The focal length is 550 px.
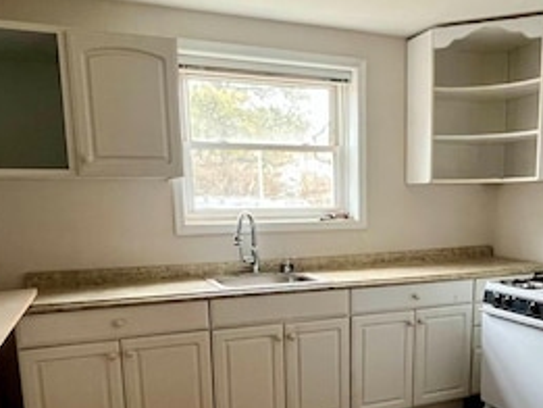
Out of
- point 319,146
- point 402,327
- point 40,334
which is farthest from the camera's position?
point 319,146

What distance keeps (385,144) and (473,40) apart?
2.72 feet

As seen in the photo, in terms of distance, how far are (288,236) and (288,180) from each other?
1.17ft

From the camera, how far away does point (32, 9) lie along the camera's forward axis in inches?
119

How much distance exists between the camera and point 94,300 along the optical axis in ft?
8.40

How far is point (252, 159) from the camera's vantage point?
3.43 m

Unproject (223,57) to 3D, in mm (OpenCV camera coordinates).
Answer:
(-235, -783, 3317)

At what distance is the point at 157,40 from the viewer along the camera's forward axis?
2.77 metres

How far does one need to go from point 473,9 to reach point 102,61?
193cm

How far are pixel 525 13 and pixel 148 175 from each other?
2242mm

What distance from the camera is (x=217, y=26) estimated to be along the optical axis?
327cm

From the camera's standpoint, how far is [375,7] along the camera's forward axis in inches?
122

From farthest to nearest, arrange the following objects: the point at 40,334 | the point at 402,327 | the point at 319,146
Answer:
the point at 319,146 > the point at 402,327 > the point at 40,334

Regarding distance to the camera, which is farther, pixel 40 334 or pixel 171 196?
pixel 171 196

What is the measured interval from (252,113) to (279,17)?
540 millimetres

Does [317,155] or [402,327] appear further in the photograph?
[317,155]

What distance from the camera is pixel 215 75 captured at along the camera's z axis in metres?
3.34

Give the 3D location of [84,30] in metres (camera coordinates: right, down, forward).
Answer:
(-0.78, -0.72, 2.68)

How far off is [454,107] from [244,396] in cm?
231

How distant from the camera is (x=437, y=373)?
3.08m

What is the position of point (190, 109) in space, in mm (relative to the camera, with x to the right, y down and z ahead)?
(-425, -497, 3310)

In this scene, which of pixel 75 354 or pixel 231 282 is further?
pixel 231 282

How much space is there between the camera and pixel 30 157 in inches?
116
